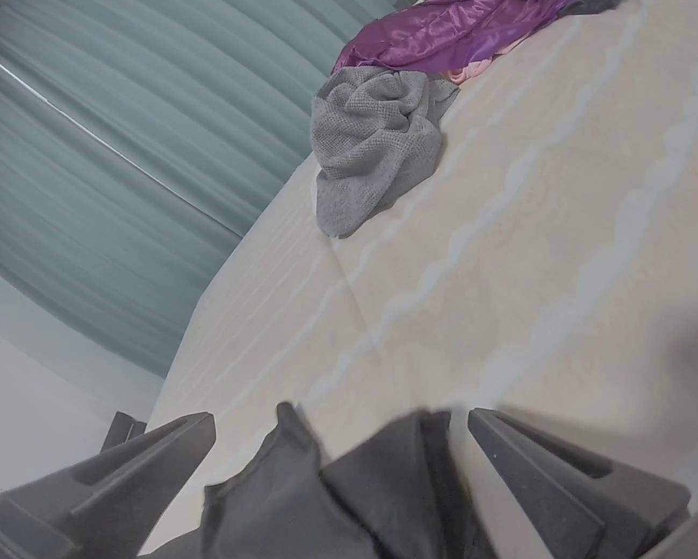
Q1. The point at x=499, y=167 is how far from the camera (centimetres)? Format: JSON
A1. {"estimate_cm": 17}

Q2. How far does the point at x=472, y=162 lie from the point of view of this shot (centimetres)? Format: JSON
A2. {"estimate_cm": 20}

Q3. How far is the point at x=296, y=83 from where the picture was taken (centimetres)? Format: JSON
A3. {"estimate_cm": 112}

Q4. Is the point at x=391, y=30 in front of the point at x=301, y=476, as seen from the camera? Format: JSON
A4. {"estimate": false}

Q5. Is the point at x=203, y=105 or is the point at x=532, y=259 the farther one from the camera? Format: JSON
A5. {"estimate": "point at x=203, y=105"}

